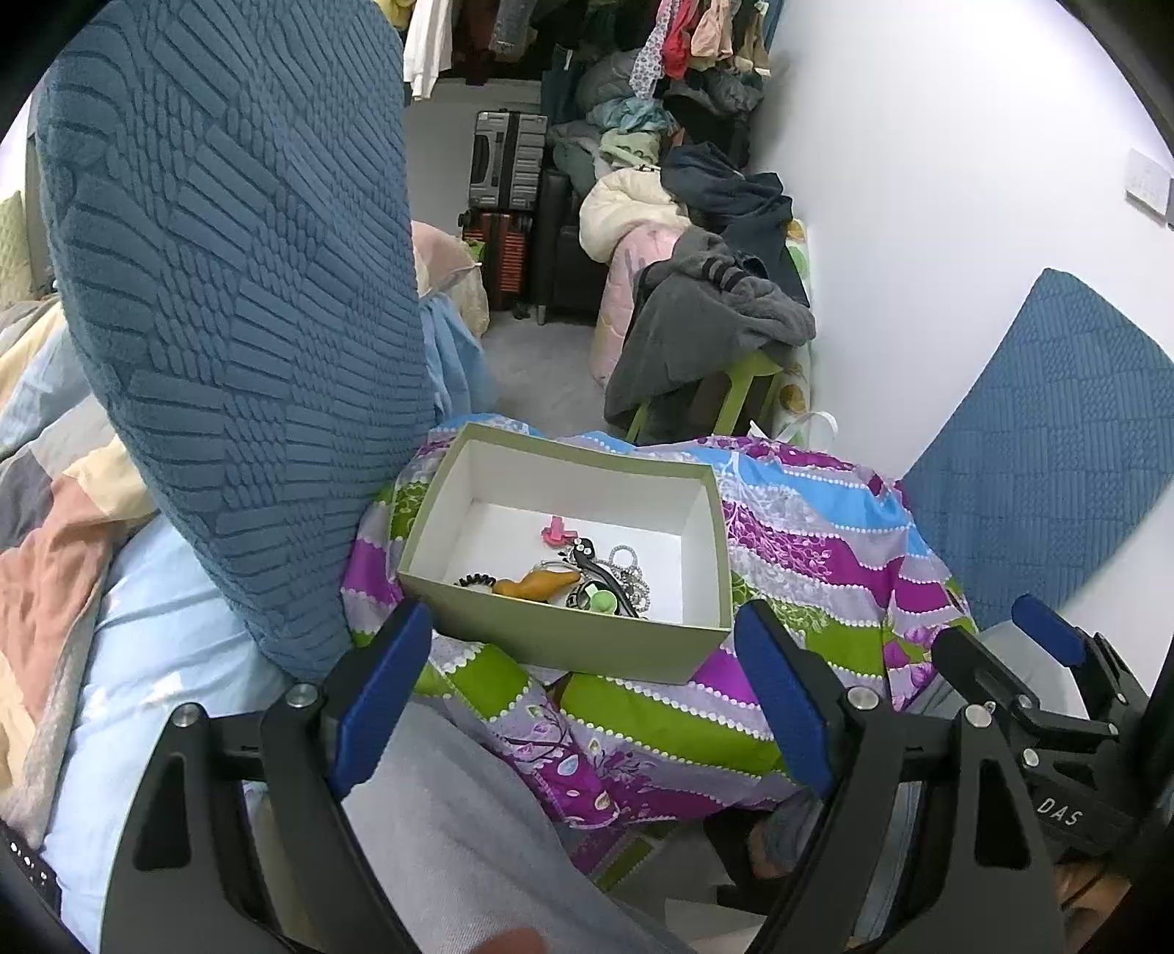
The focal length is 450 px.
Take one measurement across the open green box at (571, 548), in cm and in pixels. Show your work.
True size ~ 19.8 cm
Opposite edges: (550, 669), (590, 449)
Apparent size = sqrt((590 - 550)**2 + (669 - 449)**2) = 224 px
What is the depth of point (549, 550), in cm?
45.3
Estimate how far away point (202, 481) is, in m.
0.147
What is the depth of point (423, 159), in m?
1.663
